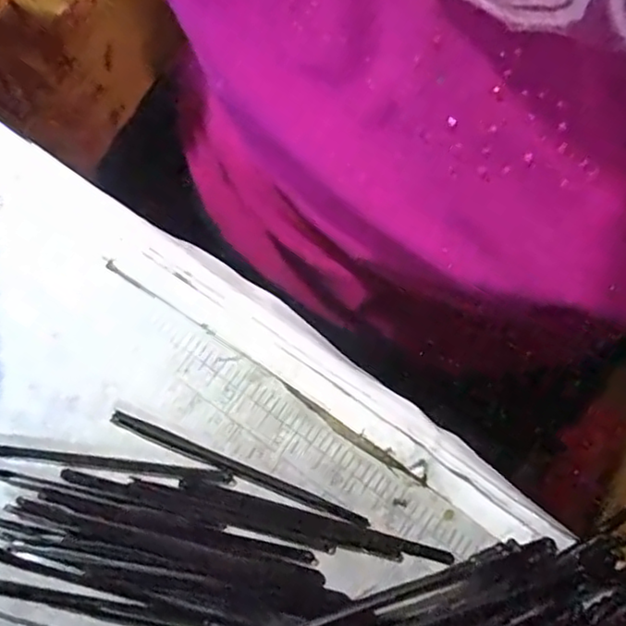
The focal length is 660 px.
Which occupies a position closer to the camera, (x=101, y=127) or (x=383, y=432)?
(x=383, y=432)

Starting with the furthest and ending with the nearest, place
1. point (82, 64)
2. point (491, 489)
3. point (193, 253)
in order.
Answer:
point (82, 64) → point (193, 253) → point (491, 489)

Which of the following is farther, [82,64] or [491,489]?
[82,64]

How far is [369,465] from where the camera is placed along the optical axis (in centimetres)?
24.3

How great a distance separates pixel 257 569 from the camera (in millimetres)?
234

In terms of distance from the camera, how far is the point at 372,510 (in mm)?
239

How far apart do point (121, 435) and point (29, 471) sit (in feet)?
0.115

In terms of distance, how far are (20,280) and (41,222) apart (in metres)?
0.026

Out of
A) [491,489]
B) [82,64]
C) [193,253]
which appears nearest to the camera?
[491,489]

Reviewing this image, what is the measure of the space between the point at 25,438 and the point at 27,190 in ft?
0.332

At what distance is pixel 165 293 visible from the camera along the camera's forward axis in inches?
10.10

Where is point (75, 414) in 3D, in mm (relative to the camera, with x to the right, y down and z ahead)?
(-89, 38, 247)

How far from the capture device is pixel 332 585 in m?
0.231

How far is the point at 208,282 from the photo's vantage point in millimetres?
260

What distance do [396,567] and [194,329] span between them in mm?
114

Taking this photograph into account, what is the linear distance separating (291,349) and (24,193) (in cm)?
12.9

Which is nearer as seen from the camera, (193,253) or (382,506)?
(382,506)

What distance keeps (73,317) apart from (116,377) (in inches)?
1.18

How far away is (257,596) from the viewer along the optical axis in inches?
9.04

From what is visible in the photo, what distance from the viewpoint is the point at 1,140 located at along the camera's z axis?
0.907 ft

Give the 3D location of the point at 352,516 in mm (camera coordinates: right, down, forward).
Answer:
(14, 74, 240)

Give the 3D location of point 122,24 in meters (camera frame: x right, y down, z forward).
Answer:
(-0.201, -0.305, 0.694)

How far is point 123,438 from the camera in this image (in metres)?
0.245
